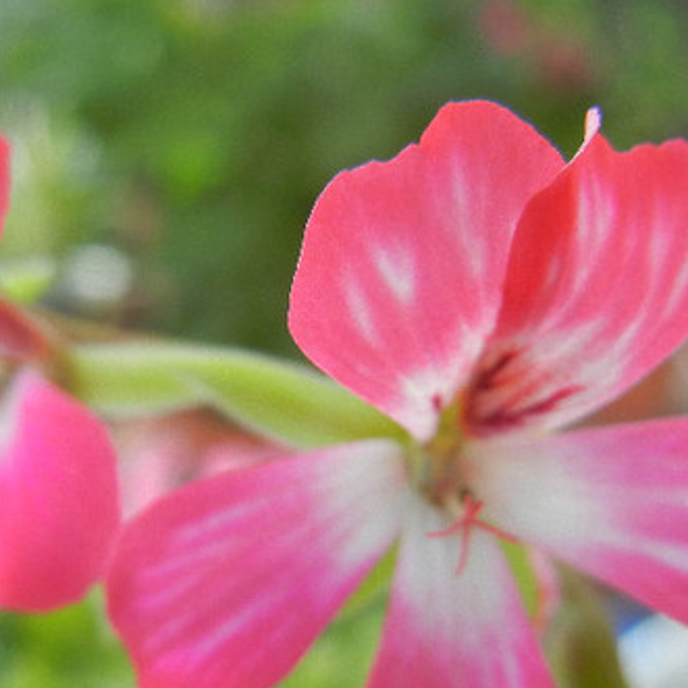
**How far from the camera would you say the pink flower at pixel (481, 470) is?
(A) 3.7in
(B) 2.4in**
(A)

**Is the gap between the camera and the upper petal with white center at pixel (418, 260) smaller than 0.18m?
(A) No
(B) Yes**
(B)

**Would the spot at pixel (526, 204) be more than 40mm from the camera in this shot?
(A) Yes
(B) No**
(A)

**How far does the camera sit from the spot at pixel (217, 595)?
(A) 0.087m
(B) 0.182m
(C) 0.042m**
(A)

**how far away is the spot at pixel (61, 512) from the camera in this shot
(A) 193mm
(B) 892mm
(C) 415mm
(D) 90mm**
(D)

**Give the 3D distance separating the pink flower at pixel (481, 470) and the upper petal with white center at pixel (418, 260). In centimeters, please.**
1.7cm

